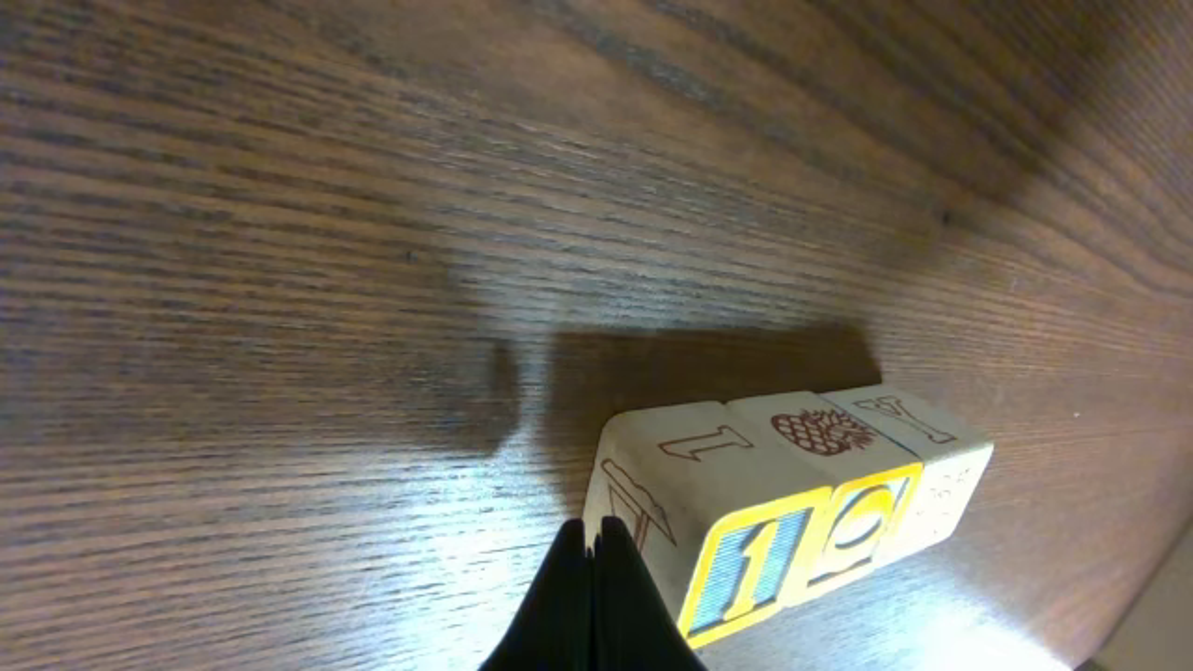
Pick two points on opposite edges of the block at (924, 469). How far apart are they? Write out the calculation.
Physical size ~ 3.6 cm
Edges: (896, 389), (947, 535)
Size in the image = sqrt((947 - 896)**2 + (535 - 389)**2) = 155 px
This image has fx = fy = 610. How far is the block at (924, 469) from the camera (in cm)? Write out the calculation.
Depth = focal length * physical size / size in the image = 610 * 3.6 / 155 = 14.2 cm
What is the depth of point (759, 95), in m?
0.101
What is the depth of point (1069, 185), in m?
0.172
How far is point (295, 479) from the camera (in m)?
0.085
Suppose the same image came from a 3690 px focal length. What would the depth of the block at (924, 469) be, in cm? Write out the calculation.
Depth = focal length * physical size / size in the image = 3690 * 3.6 / 155 = 85.7 cm
